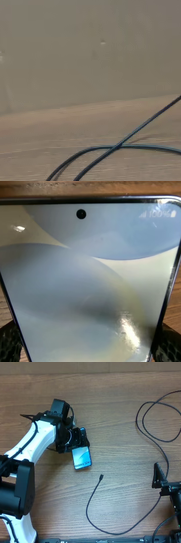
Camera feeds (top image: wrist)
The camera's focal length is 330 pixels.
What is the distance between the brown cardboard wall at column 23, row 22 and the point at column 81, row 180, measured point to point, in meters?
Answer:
approximately 0.307 meters
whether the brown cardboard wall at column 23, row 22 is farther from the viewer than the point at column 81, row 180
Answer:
yes
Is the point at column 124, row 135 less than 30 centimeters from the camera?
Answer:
no
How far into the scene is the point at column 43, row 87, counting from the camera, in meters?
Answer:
approximately 0.616 meters
